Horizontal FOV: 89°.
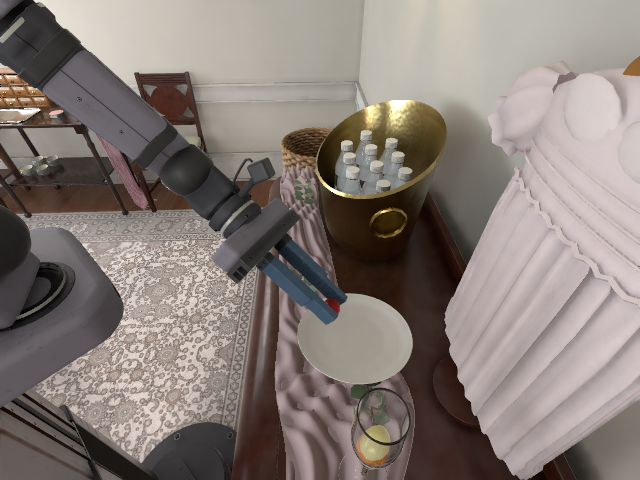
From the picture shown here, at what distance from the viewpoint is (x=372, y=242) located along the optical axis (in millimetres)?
720

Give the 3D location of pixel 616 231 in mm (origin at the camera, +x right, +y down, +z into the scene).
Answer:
(228, -7, 250)

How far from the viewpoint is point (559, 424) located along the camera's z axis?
13.13 inches

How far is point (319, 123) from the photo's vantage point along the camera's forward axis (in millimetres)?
2577

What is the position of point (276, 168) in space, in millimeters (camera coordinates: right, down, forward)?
(-376, -618, 2806)

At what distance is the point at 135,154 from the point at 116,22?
2.406 m

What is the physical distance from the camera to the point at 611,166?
24.8 centimetres

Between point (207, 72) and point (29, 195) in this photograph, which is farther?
point (29, 195)

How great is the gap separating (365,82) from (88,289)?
6.766 feet

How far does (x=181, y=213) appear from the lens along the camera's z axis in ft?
8.237

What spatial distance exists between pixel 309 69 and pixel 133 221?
1712 mm

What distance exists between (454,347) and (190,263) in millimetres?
1911

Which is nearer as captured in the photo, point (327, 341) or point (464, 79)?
point (327, 341)

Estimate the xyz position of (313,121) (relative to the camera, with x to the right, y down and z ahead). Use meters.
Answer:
(-0.051, -0.936, 2.564)

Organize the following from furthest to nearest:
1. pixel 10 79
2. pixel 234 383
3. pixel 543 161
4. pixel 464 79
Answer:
pixel 10 79 → pixel 234 383 → pixel 464 79 → pixel 543 161

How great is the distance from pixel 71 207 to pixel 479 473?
3.114 meters

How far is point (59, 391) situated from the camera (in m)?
1.509

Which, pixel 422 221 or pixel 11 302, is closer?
pixel 11 302

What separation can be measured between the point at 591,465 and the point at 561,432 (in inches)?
8.35

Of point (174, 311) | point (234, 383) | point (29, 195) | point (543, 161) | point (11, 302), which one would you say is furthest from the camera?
point (29, 195)

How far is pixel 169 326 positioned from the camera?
176.5cm

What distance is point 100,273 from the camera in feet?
1.707

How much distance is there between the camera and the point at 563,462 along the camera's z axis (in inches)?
17.27
